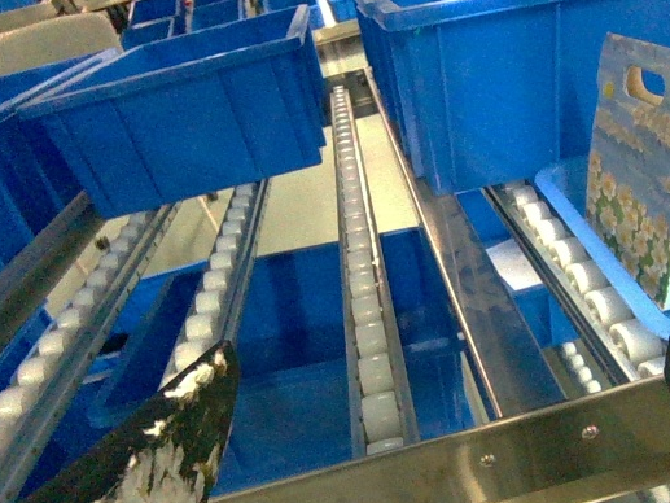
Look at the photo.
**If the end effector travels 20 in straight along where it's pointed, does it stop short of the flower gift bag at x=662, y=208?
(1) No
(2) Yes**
1

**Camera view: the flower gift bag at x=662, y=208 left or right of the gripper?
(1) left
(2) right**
2

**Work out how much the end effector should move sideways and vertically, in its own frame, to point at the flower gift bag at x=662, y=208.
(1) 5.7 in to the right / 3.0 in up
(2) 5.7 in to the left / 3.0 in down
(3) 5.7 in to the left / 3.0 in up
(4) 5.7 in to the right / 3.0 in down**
4

